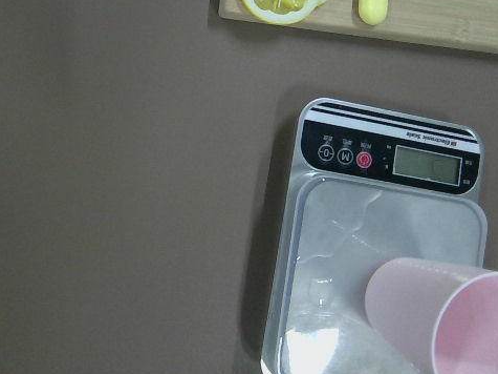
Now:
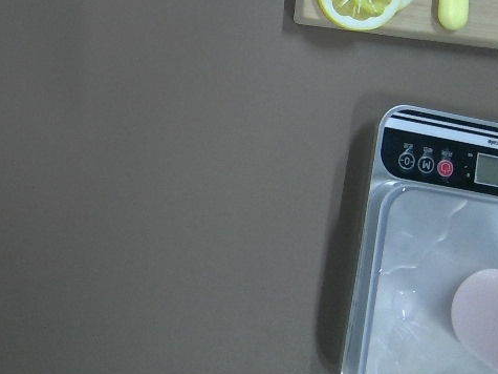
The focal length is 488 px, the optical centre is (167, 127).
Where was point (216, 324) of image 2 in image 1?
[140, 314]
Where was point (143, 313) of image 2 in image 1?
[66, 305]
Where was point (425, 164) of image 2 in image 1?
[344, 156]
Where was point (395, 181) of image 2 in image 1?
[314, 172]
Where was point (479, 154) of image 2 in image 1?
[398, 147]
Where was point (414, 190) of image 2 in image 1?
[331, 181]
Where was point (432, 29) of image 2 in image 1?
[353, 24]
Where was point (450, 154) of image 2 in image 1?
[369, 146]
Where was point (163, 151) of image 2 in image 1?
[87, 144]
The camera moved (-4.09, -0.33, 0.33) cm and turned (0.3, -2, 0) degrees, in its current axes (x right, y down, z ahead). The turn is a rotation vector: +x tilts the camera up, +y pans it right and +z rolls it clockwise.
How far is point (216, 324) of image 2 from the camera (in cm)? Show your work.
Match in image 1: (140, 314)
Lens distortion: small
With the camera's turn undone = (140, 314) rotated by (-0.3, 2, 0) degrees = (157, 317)
Disparity in x = 157 - 216 = -59 px
Pixels from centre = 157 - 167 = -10 px
Depth = (focal length · move right - pixels from centre · move ahead) / disparity = (488 · (-4.09) - (-10) · 0.33) / (-59) = (-1995.92 - (-3.3)) / (-59) = -1992.62 / (-59) = 33.8 cm
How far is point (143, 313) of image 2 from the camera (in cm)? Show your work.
Match in image 1: (66, 305)
Lens distortion: small
With the camera's turn undone = (66, 305) rotated by (-0.3, 2, 0) degrees = (83, 307)
Disparity in x = 83 - 143 = -60 px
Pixels from centre = 83 - 167 = -84 px
Depth = (focal length · move right - pixels from centre · move ahead) / disparity = (488 · (-4.09) - (-84) · 0.33) / (-60) = (-1995.92 - (-27.72)) / (-60) = -1968.2 / (-60) = 32.8 cm
